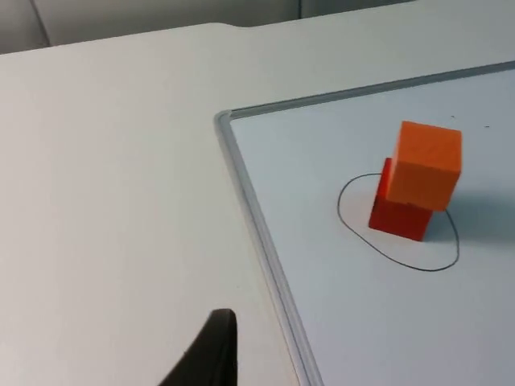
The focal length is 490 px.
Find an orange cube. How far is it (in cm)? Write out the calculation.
Position in the image: (426, 162)
Opposite edges: (419, 206), (433, 126)
Apparent size = √((433 − 419)² + (206 − 126)²) = 81 px
Physical size ≈ 6.8 cm
Depth = focal length × physical size / apparent size = 490 × 6.8 / 81 = 41.1 cm
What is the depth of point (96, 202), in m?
0.51
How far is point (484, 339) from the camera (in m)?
0.40
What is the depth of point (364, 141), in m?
0.56
